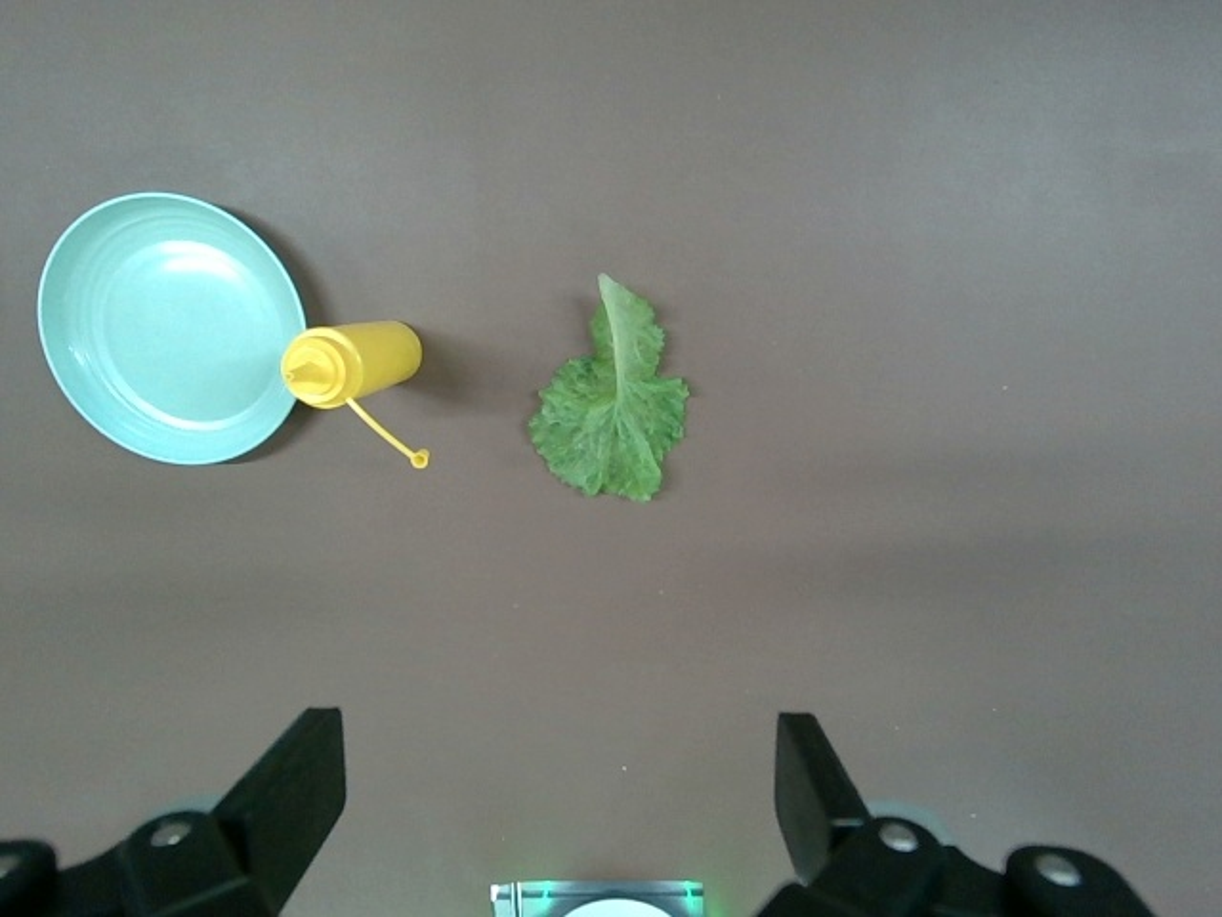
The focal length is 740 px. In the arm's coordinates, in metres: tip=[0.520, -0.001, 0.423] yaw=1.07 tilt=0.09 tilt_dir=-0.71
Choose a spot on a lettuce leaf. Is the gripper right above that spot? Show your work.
Lettuce leaf: at (608, 421)
Where the gripper would land: (605, 431)
Gap right in the picture ≈ 0.002 m
Gap up in the picture ≈ 0.008 m
Picture right, in the arm's axes = (cos(yaw), sin(yaw)) = (cos(1.07), sin(1.07)) = (0.480, 0.877)
Picture up, in the arm's axes = (-sin(yaw), cos(yaw)) = (-0.877, 0.480)
Move = gap right × picture right + gap up × picture up = 0.002 × (0.480, 0.877) + 0.008 × (-0.877, 0.480) = (-0.006, 0.006) m
Target = tip + move = (0.520, -0.001) + (-0.006, 0.006) = (0.514, 0.005) m
Distance to move = √((-0.006)² + 0.006²) = 0.008 m
Lined up (within 0.02 m)? 0.008 < 0.02, so yes
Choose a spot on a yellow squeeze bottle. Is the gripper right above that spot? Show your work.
Yellow squeeze bottle: at (340, 363)
Where the gripper would land: (605, 431)
Gap right in the picture ≈ -0.150 m
Gap up in the picture ≈ 0.062 m
Picture right, in the arm's axes = (cos(yaw), sin(yaw)) = (cos(1.07), sin(1.07)) = (0.480, 0.877)
Picture up, in the arm's axes = (-sin(yaw), cos(yaw)) = (-0.877, 0.480)
Move = gap right × picture right + gap up × picture up = -0.150 × (0.480, 0.877) + 0.062 × (-0.877, 0.480) = (-0.126, -0.102) m
Target = tip + move = (0.520, -0.001) + (-0.126, -0.102) = (0.394, -0.103) m
Distance to move = √((-0.126)² + (-0.102)²) = 0.162 m
Lined up (within 0.02 m)? 0.162 ≥ 0.02, so no
